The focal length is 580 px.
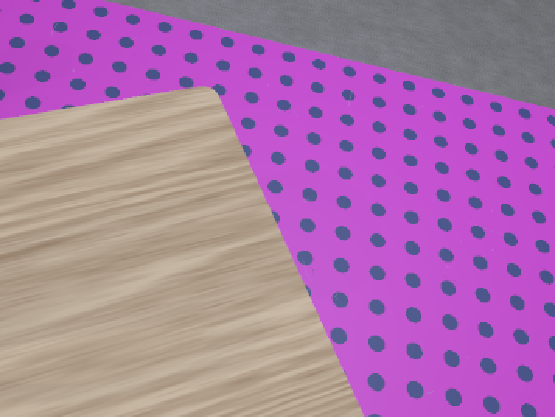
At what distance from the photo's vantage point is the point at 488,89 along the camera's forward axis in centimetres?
159.7

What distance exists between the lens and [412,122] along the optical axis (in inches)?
22.57

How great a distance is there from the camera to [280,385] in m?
0.403

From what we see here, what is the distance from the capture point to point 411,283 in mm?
479

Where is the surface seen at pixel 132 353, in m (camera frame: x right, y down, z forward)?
(-0.100, 0.100, 0.384)

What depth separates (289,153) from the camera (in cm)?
51.4

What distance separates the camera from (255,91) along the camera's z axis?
0.541 metres

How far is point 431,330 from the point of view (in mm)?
462

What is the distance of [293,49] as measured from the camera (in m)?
0.581

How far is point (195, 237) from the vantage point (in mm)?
445
